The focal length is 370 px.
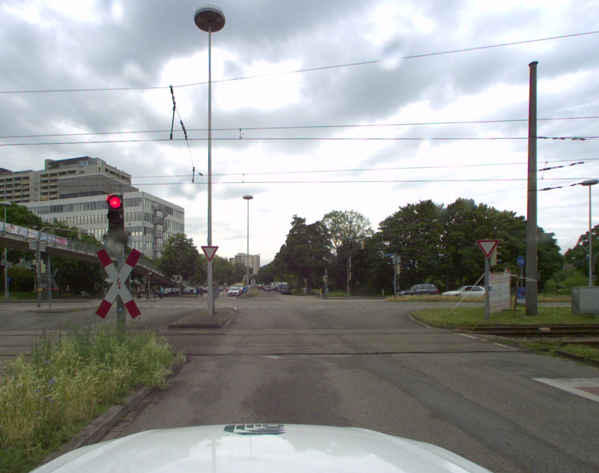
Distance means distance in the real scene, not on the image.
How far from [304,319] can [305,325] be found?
61.8 inches

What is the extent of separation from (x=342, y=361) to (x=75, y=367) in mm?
4825

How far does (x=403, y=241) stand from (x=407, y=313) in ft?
121

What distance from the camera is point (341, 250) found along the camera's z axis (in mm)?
64282

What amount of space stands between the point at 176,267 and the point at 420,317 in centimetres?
3980

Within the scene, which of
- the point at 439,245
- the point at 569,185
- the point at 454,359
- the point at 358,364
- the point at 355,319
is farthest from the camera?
the point at 439,245

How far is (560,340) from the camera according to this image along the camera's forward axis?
10.5 metres

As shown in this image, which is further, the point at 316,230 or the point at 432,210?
the point at 316,230

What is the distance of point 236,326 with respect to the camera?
13.3m

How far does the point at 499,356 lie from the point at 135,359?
290 inches

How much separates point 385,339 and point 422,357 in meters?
2.65

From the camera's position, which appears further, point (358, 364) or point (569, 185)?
point (569, 185)

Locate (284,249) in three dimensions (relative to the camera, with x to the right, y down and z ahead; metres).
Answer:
(-3.06, 2.50, 68.38)

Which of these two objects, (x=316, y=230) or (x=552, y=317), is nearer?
(x=552, y=317)

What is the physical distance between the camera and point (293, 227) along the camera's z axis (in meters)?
69.4

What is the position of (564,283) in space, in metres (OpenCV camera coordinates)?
(54.36, 10.24, 84.60)

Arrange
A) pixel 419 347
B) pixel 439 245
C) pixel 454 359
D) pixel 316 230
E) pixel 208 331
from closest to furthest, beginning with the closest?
1. pixel 454 359
2. pixel 419 347
3. pixel 208 331
4. pixel 439 245
5. pixel 316 230

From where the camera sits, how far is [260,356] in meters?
7.61

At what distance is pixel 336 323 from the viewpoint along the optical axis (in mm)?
14341

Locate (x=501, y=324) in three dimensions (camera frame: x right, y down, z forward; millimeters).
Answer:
(7684, 3411, 15121)

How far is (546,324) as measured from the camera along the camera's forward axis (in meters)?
15.5

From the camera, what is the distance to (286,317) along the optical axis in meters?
16.4

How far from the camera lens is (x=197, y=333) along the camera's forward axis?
11293 mm
